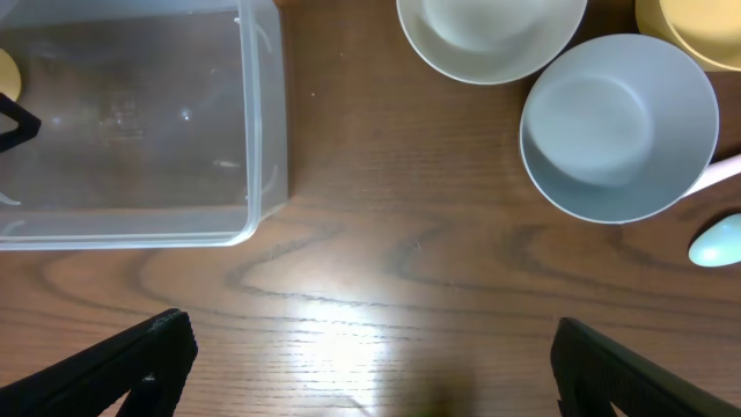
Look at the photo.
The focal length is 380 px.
Q: Looking down the gripper's axis, how far ahead of the tips is the yellow bowl at [695, 29]? Answer in a sentence.
A: Looking down the gripper's axis, the fingertips are behind the yellow bowl at [695, 29] by 8.9 inches.
Q: Looking down the gripper's axis, how far ahead of the tips is the light blue spoon at [724, 236]? Answer in a sentence.
A: Looking down the gripper's axis, the fingertips are behind the light blue spoon at [724, 236] by 6.7 inches.
Q: Looking down the gripper's axis, how far ahead of the tips is the tub at [129, 129]? Answer in a sentence.
A: Looking down the gripper's axis, the fingertips are behind the tub at [129, 129] by 9.5 inches.
